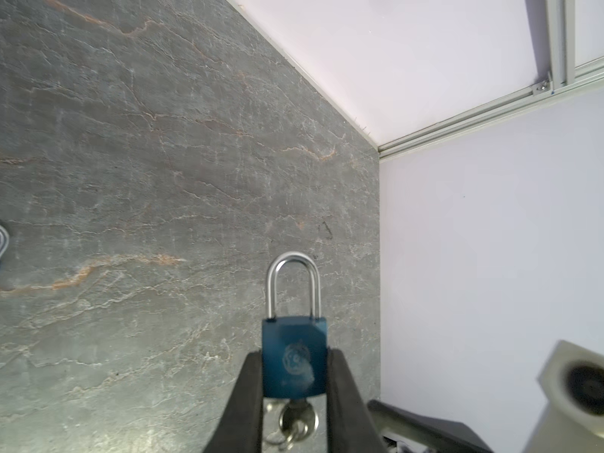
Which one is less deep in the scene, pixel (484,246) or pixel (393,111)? Pixel (484,246)
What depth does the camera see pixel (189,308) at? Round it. 12 inches
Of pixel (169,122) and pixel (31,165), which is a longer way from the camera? Pixel (169,122)
